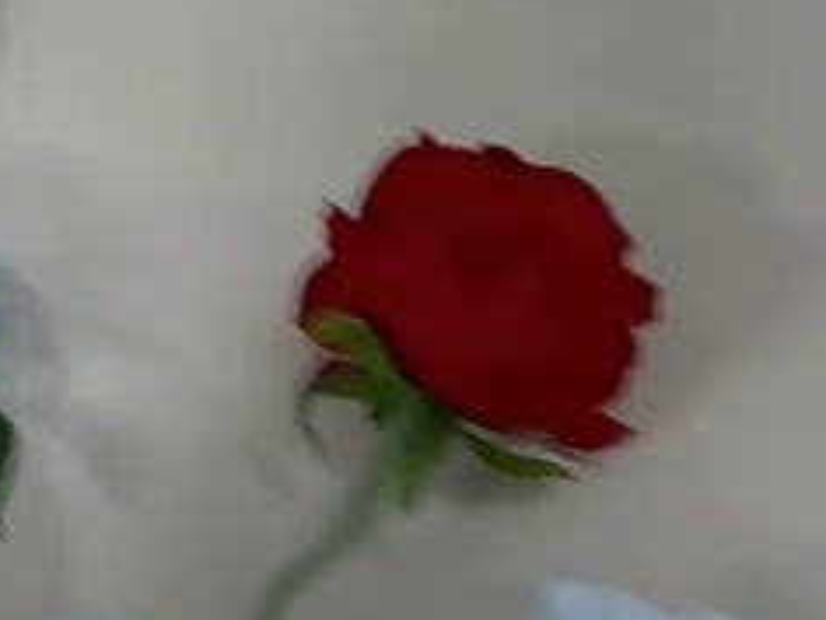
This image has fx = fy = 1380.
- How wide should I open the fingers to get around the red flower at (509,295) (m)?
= 0.08
